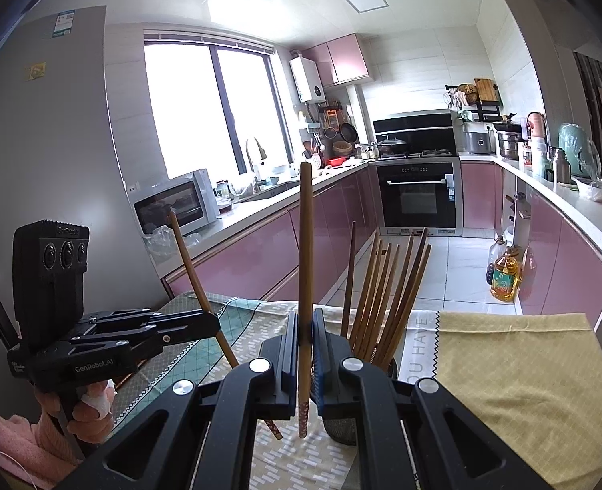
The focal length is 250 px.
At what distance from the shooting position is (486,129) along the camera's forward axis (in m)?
1.793

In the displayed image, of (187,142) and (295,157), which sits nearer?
(187,142)

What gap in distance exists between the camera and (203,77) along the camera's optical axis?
145.0cm

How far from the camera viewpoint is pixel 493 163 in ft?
5.086

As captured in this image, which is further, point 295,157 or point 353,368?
point 295,157

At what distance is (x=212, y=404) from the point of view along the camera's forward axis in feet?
0.205

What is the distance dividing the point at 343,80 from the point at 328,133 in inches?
25.67

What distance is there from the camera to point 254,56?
6.194ft

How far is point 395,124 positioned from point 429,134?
39.0 cm

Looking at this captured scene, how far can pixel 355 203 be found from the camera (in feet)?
6.577

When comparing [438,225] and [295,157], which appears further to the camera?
[295,157]

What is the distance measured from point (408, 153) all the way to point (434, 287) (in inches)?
55.59

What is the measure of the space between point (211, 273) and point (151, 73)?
1.408 meters

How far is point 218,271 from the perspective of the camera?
2.895 ft

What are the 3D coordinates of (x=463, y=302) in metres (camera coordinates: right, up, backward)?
(1.026, -0.352, -1.276)

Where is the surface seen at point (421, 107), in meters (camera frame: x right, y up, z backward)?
(1.292, 1.500, -2.125)

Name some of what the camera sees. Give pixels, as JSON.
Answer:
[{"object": "desk", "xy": [521, 381]}]

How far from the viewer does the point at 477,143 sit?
1696mm
